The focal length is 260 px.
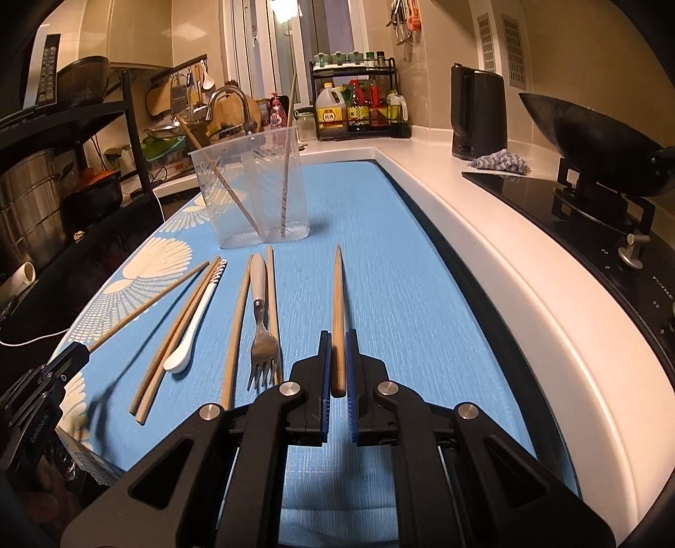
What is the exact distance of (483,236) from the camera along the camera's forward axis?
210mm

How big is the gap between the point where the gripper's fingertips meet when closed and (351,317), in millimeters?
94

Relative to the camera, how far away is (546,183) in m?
0.370

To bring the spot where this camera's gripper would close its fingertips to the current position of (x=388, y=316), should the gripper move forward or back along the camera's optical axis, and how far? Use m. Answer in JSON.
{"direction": "forward", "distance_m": 0.090}

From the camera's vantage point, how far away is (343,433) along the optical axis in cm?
13.9

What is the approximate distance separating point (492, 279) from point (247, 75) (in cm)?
158.1

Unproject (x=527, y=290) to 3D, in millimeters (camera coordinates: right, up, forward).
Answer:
(133, -10, 145)

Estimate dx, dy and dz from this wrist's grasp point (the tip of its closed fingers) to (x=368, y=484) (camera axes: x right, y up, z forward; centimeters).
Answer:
(1.6, -8.0, -2.0)

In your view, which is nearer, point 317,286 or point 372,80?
point 317,286

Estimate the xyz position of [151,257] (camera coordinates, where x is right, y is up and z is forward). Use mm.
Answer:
(-319, 31, 362)

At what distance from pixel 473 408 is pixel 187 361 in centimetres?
21.0

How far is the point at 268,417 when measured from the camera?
65 millimetres

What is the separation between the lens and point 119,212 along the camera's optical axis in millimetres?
605

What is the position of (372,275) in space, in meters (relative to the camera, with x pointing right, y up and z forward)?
(0.037, 0.001, 0.270)

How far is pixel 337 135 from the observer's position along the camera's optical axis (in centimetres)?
104.5

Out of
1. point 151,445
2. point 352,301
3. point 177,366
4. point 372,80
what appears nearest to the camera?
point 151,445

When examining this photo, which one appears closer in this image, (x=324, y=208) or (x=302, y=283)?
(x=302, y=283)

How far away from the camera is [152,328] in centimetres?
22.9

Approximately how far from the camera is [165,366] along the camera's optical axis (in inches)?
6.74

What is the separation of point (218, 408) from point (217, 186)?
1.075 feet

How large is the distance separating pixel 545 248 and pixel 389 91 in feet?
3.978

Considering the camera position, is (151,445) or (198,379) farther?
(198,379)

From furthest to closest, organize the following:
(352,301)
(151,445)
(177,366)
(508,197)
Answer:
(508,197) → (352,301) → (177,366) → (151,445)

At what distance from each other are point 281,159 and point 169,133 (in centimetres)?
110.5

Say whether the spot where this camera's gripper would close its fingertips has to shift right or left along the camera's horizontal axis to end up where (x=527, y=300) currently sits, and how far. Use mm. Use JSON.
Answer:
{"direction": "right", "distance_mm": 130}

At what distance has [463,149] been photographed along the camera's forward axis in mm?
530

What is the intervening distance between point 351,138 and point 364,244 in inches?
35.53
